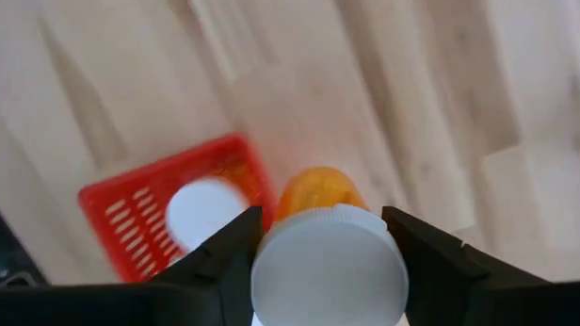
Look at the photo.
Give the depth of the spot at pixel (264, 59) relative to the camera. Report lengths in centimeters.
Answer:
21.2 centimeters
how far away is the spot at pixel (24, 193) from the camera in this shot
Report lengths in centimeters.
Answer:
25.2 centimeters
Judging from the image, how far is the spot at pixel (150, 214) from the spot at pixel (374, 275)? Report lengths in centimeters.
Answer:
19.6 centimeters
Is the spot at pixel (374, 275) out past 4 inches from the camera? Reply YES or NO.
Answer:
NO
